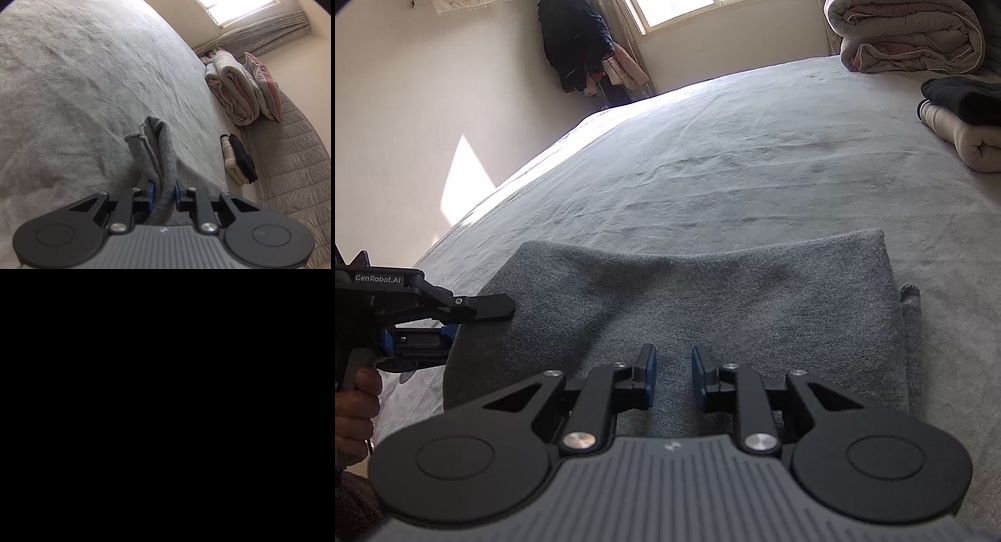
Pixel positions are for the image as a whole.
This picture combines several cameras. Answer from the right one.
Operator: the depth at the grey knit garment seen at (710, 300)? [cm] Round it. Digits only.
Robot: 17
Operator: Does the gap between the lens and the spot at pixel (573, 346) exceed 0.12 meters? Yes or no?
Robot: yes
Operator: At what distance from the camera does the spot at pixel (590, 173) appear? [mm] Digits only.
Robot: 640
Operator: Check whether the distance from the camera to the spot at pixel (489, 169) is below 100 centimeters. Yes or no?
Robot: no
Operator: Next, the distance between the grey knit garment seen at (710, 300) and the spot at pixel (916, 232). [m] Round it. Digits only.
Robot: 0.17
